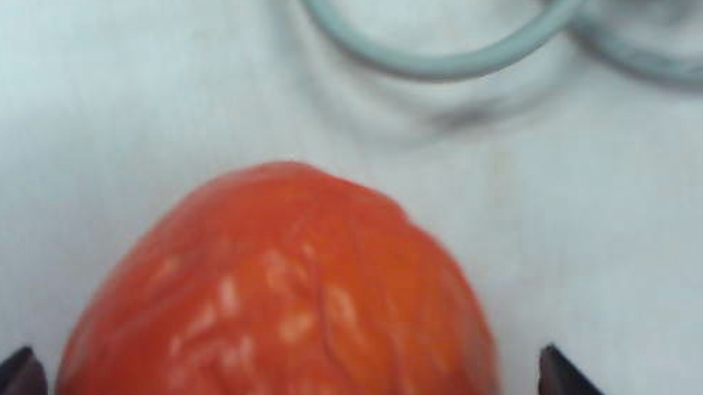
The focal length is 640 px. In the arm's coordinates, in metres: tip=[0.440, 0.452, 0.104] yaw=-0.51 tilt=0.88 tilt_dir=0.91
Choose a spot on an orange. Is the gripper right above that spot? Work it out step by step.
Orange: at (278, 311)
Spot straight below the gripper: (289, 354)
Error right in the picture ≈ -0.003 m
Error up in the picture ≈ 0.006 m
Picture right, in the arm's axes = (cos(yaw), sin(yaw)) = (cos(-0.51), sin(-0.51)) = (0.873, -0.488)
Picture up, in the arm's axes = (-sin(yaw), cos(yaw)) = (0.488, 0.873)
Move = error right × picture right + error up × picture up = -0.003 × (0.873, -0.488) + 0.006 × (0.488, 0.873) = (0.000, 0.007) m
New position = tip + move = (0.440, 0.452) + (0.000, 0.007) = (0.440, 0.459) m
Length of the move = √(0.000² + 0.007²) = 0.007 m
Lined up (within 0.02 m)? 0.007 < 0.02, so yes
